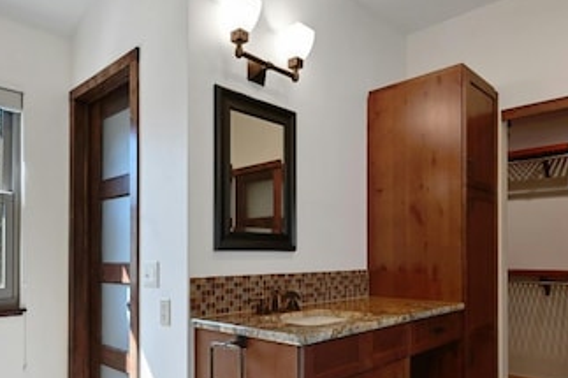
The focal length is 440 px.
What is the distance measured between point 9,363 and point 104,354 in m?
0.52

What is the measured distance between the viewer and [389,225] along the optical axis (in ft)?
9.63

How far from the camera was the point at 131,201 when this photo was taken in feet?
7.10

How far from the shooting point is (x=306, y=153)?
2.60 meters

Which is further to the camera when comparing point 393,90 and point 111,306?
point 393,90

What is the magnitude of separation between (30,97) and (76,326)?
1.39m

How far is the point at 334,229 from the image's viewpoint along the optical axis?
2731mm

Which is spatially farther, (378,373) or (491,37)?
(491,37)

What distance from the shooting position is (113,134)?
8.72 feet

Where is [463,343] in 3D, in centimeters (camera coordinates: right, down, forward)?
(101, 90, 256)

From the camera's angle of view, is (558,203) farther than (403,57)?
Yes

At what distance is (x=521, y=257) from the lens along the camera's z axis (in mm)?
4559

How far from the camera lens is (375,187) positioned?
120 inches

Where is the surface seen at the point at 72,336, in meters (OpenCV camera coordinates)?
(-1.31, 0.91, 2.49)

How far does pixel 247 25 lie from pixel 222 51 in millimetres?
160

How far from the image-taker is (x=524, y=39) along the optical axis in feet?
10.4

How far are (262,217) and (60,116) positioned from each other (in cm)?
146

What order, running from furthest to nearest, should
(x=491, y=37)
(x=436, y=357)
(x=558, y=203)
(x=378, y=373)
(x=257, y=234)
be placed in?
(x=558, y=203) → (x=491, y=37) → (x=436, y=357) → (x=257, y=234) → (x=378, y=373)

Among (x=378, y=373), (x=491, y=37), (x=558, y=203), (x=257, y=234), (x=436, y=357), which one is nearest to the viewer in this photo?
(x=378, y=373)

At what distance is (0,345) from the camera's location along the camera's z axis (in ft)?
7.27

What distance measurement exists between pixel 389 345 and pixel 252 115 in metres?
1.26

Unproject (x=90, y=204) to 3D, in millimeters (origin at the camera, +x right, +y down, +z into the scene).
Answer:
(-1223, 107, 2668)

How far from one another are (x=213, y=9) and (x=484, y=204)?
1.96 metres
